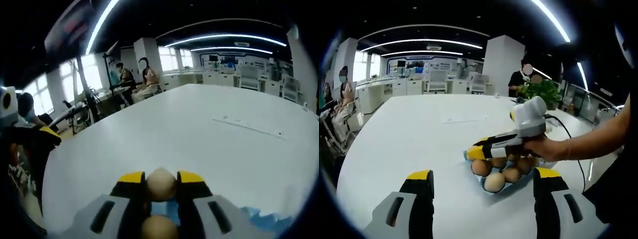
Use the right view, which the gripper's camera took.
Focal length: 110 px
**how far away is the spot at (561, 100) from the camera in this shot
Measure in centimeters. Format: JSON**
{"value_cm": 164}

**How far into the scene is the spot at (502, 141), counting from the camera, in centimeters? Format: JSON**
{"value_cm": 25}

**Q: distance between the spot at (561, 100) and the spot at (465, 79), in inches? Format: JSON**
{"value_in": 108}

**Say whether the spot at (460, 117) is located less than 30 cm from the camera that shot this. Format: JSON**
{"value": false}

